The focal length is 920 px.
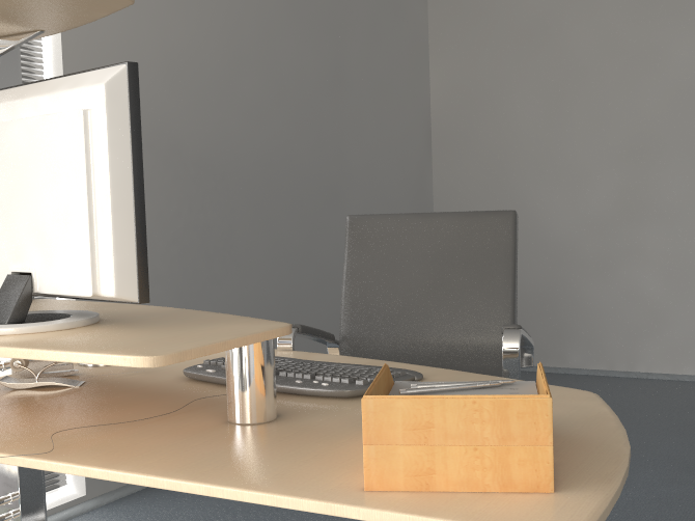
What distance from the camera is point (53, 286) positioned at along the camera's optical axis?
4.98 feet

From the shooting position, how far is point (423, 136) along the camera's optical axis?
586 cm

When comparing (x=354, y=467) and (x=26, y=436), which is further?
(x=26, y=436)

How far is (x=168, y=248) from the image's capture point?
3760 millimetres

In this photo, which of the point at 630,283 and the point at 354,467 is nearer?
the point at 354,467

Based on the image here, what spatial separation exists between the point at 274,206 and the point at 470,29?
83.8 inches

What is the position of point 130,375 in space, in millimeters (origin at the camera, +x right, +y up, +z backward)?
(-460, -243, -1957)

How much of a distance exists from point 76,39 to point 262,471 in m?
2.53

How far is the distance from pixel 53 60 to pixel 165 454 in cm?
235

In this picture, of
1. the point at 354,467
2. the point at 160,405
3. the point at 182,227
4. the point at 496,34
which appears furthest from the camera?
the point at 496,34

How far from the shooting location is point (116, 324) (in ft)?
5.09

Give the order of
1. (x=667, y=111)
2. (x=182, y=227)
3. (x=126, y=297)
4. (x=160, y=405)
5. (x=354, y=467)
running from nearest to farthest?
(x=354, y=467)
(x=126, y=297)
(x=160, y=405)
(x=182, y=227)
(x=667, y=111)

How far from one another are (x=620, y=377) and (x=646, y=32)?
2006mm

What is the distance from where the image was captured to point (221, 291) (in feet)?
13.3

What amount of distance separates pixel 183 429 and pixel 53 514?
2036mm

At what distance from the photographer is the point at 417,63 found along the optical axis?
5.78 m

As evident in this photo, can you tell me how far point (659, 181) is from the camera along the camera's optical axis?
17.3 feet

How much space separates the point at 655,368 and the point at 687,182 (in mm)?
1099

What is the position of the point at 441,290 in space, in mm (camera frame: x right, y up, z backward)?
(255, -80, -2492)

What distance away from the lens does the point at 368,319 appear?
2.53 meters

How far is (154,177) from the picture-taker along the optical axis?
3685mm

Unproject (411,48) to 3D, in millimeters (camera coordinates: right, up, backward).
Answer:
(396, 1315, -5700)

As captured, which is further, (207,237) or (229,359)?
(207,237)
